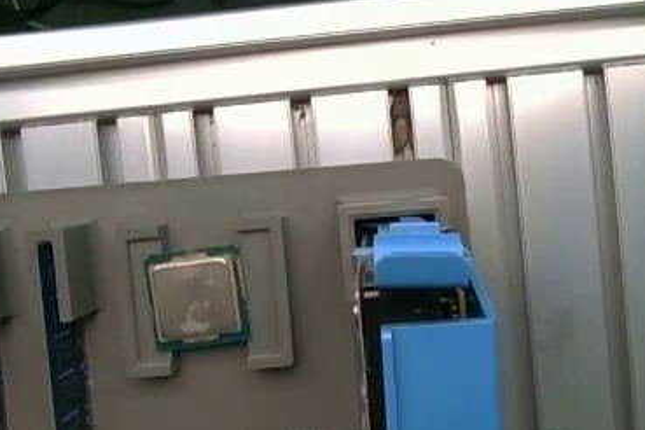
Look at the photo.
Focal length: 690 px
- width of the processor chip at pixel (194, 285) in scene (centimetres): 3.4
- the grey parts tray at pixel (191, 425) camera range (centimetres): 27.7
